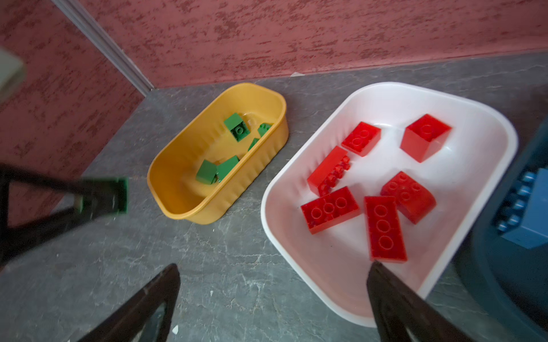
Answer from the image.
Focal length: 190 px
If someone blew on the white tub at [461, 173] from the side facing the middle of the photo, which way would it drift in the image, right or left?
right

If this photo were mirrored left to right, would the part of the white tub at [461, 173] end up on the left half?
yes

